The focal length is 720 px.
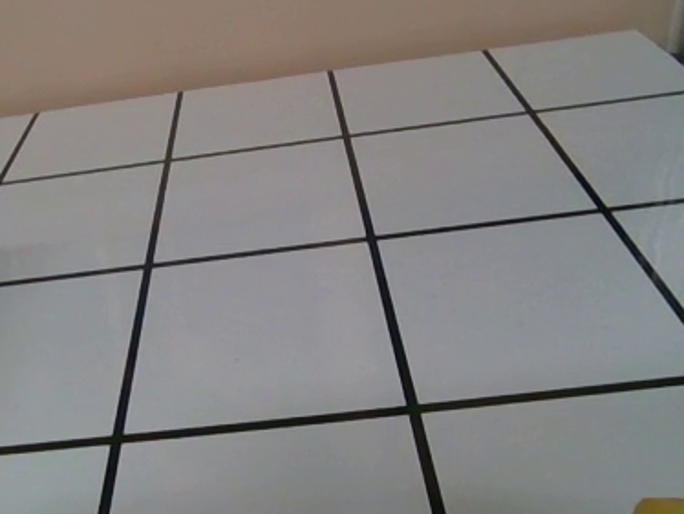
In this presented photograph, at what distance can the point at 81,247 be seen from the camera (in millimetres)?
333

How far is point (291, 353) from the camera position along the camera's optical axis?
26.6 cm

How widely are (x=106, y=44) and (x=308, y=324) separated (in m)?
0.286

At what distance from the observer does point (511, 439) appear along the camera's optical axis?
22.9 cm

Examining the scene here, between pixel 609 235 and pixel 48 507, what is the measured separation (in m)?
0.240

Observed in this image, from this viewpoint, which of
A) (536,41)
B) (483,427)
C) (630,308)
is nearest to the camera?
(483,427)

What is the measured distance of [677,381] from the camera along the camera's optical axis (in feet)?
0.803

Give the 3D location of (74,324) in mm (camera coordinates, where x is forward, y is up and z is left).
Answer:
(288, -28, 111)

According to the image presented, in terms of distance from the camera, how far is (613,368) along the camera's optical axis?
0.825ft

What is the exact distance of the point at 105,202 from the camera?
1.205ft

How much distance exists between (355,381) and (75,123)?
0.968ft

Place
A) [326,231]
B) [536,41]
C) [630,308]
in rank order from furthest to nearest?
[536,41]
[326,231]
[630,308]

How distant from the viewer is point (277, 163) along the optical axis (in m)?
0.386

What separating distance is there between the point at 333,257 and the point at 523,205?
0.294ft

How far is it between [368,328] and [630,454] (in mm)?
96

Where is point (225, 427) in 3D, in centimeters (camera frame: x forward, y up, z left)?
(23.8, -5.7, 3.9)

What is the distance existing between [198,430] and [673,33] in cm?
42.3

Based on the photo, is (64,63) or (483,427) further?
(64,63)

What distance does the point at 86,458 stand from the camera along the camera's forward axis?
23.0 cm

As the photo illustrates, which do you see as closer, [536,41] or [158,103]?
[158,103]

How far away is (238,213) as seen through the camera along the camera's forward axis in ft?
1.140

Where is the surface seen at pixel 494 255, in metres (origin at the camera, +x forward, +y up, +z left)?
(0.307, 0.001, -0.062)

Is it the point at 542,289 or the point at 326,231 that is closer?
the point at 542,289
